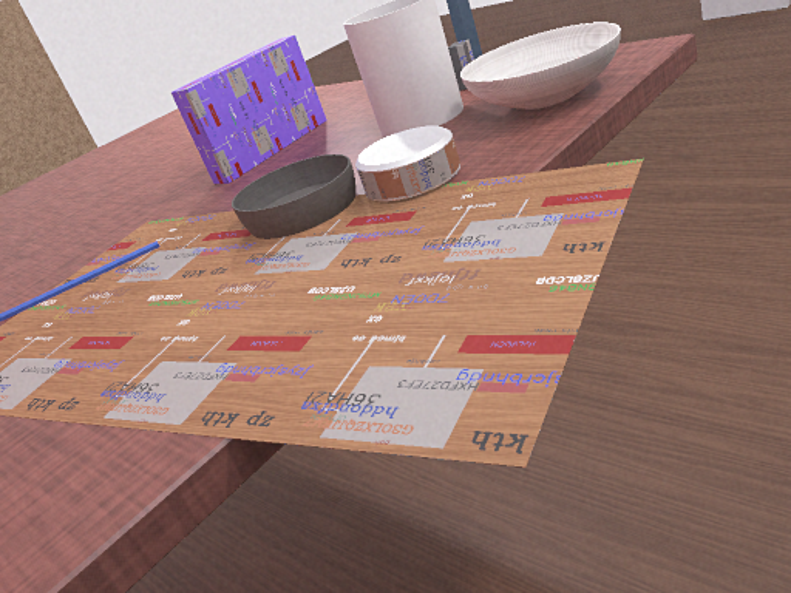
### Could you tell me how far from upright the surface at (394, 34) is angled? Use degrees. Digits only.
0

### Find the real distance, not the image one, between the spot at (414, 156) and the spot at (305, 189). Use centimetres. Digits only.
15.5

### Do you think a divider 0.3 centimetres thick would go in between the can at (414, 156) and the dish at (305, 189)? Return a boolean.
true

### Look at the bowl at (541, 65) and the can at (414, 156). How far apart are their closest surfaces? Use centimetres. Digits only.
6.9

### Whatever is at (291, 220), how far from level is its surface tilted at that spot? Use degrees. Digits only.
79

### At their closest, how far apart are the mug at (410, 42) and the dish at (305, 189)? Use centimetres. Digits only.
10.9

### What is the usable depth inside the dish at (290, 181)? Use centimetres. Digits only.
2.5

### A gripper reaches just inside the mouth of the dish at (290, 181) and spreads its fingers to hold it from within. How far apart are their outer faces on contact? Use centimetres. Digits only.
10.8

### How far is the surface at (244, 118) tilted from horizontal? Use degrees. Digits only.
90

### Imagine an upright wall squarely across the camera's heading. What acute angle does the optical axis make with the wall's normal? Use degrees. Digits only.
28

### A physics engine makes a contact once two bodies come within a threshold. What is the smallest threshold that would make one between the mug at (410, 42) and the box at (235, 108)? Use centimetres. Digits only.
10.5

